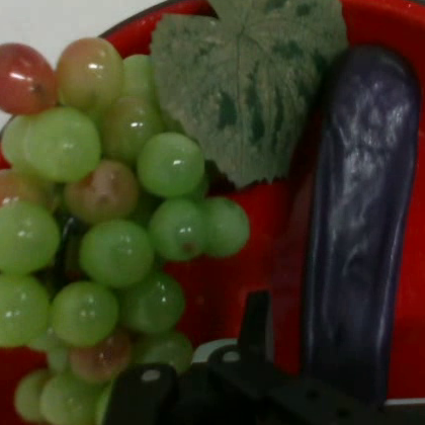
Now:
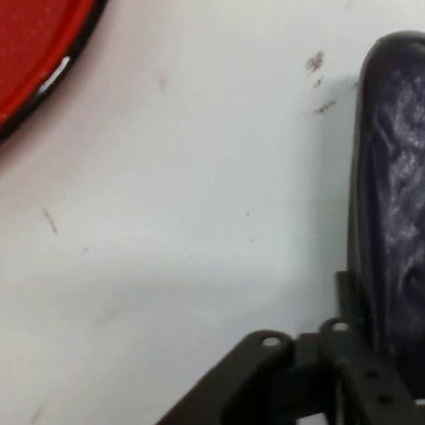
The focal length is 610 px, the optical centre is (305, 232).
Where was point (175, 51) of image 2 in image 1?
out of view
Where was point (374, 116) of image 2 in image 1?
moved
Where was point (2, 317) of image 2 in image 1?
out of view
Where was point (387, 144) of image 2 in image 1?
moved
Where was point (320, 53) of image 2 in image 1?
out of view
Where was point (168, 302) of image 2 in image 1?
out of view
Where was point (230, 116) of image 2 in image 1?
out of view
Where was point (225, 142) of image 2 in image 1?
out of view
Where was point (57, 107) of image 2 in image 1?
out of view
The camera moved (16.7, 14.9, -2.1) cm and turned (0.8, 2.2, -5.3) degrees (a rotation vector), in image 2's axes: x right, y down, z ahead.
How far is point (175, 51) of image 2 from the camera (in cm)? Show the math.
In image 1: out of view, so can't triangulate
Estimated depth ≈ 24.9 cm
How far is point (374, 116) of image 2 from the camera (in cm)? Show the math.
In image 1: it moved, so can't triangulate
Estimated depth ≈ 17.6 cm
